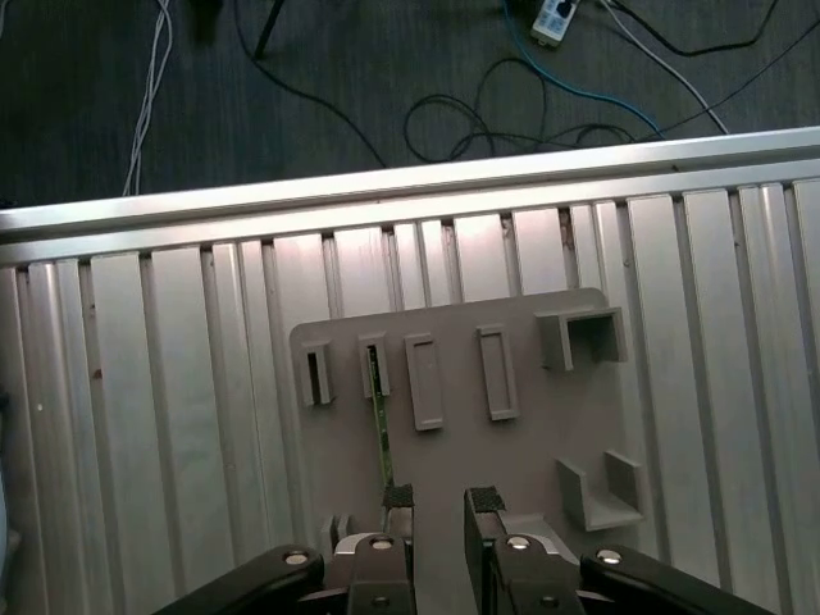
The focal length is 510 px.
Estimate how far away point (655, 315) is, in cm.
34.1
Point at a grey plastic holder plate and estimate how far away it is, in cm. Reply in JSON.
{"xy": [479, 415], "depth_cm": 32.6}
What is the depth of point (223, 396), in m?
0.330
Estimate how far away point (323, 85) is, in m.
1.176
